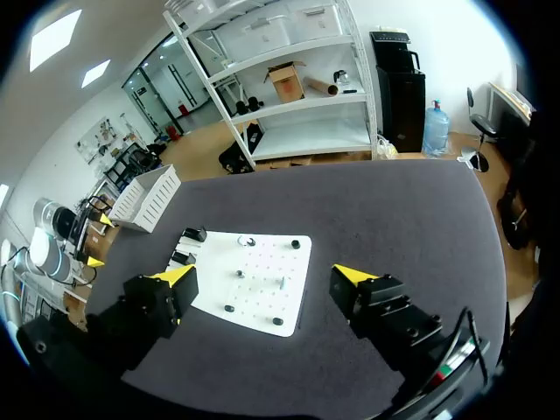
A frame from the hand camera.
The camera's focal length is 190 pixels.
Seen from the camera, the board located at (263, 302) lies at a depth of 24.4 cm.
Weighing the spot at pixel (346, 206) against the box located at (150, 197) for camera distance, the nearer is the spot at pixel (346, 206).
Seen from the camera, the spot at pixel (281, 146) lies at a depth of 165.4 cm.
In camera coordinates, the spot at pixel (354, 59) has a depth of 104.8 cm.
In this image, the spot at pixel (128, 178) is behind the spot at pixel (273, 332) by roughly 284.2 cm.
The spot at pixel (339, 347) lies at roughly 16.9 cm from the camera.
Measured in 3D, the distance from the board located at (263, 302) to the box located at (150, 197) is 45.2 cm.
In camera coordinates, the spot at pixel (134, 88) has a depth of 284.7 cm.
